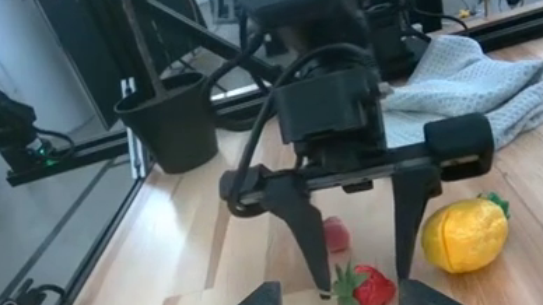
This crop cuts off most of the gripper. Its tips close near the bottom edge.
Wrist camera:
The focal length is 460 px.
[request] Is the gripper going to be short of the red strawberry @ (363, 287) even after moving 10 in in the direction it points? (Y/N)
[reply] N
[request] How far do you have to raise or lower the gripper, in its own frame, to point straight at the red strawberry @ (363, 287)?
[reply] Down: 3.5 in
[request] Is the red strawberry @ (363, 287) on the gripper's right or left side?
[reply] Right
